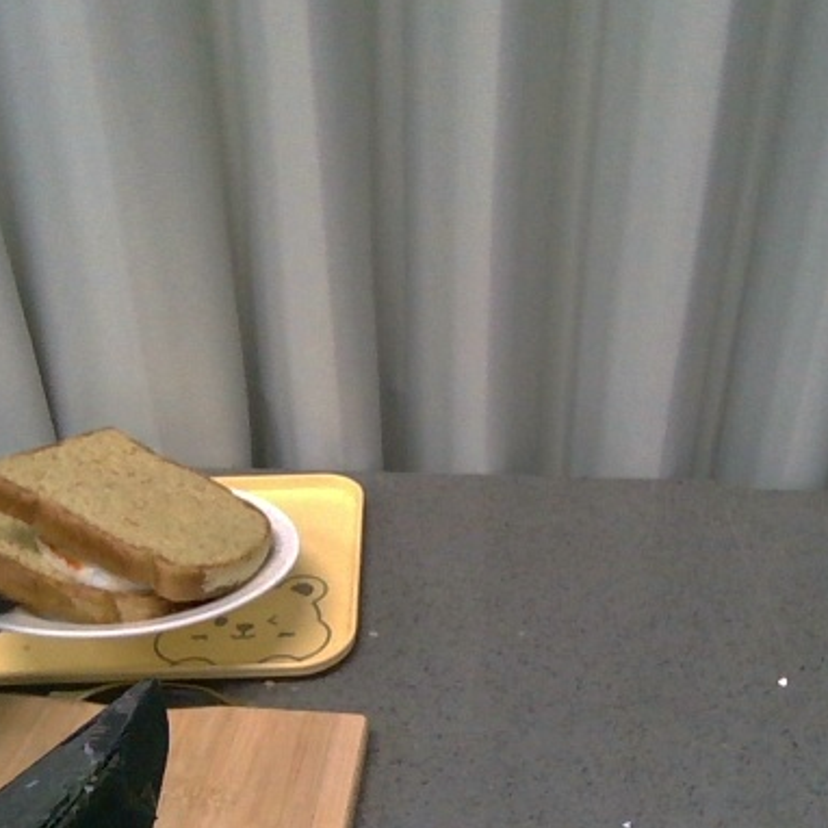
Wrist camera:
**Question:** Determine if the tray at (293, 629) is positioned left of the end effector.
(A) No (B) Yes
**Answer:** (B)

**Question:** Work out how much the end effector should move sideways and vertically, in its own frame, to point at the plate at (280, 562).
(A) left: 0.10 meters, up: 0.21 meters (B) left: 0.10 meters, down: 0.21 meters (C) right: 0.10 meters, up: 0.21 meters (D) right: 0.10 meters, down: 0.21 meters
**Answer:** (B)

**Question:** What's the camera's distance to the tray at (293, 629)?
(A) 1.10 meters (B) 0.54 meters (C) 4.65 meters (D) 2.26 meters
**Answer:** (B)

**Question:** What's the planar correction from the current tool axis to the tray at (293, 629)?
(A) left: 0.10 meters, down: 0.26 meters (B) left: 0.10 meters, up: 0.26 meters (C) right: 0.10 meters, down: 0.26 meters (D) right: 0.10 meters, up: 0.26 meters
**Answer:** (A)

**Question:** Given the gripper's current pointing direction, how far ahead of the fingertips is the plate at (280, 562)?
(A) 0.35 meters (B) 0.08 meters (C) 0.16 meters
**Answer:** (A)

